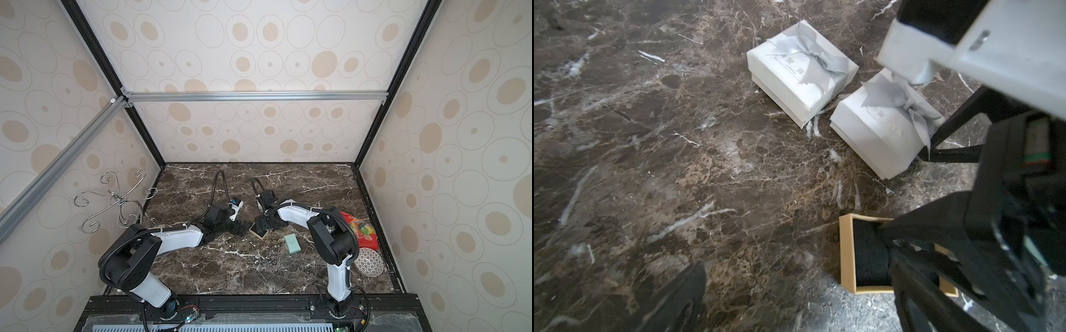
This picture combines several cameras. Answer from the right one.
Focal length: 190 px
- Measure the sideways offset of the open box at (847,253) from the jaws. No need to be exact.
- right: 4 cm
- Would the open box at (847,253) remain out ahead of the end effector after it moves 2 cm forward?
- yes
